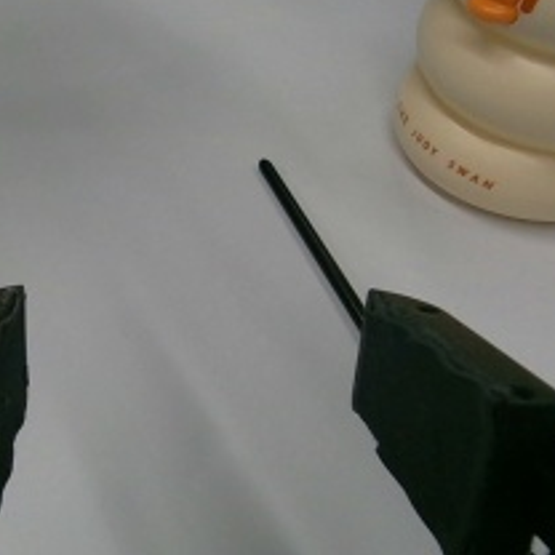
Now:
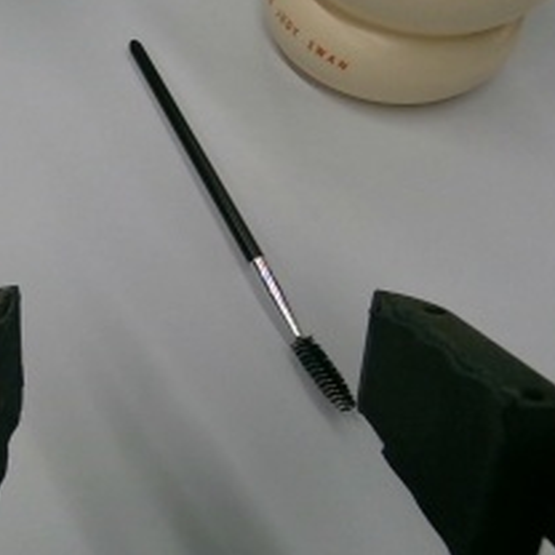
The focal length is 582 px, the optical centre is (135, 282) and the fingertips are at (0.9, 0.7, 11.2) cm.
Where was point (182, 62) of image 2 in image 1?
[314, 180]
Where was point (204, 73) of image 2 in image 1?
[336, 191]
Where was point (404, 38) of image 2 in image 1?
[550, 157]
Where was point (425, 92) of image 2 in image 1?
out of view
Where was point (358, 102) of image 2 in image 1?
[504, 220]
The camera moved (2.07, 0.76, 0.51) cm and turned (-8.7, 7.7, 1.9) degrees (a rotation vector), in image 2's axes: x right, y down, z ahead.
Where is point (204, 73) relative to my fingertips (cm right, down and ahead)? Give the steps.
In image 1: (336, 191)
Lens distortion: small
With the camera's turn undone = (336, 191) rotated by (8.7, -7.7, -1.9) degrees = (253, 97)
Shift in x = 253 - 204 = 49 px
Pixels from centre = 253 - 135 = 118 px
Depth = (focal length · move right - pixels from centre · move ahead) / shift = (582 · 2.07 - 118 · 0.51) / 49 = (1204.74 - 60.18) / 49 = 1144.56 / 49 = 23.4 cm
Right of the camera = (x - centre x) · depth / focal length = (204 - 135) · 23.4 / 582 = 2.8 cm
Down from the camera = (y - centre y) · depth / focal length = (73 - 282) · 23.4 / 582 = -8.4 cm
From the fingertips = (right, down, depth) - fingertips = (2.8, -8.4, 23.4) - (0.9, 0.7, 11.2) = (1.9, -9.1, 12.2) cm
Would closing now pinch that exact spot? no
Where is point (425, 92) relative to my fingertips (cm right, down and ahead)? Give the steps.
In image 1: out of view, so can't triangulate
Depth by eye ≈ 21.8 cm
Right of the camera ≈ 11.0 cm
Down from the camera ≈ -7.2 cm
From the fingertips = (right, down, depth) - fingertips = (11.0, -7.2, 21.8) - (0.9, 0.7, 11.2) = (10.1, -7.9, 10.6) cm
Would closing now pinch that exact spot? no
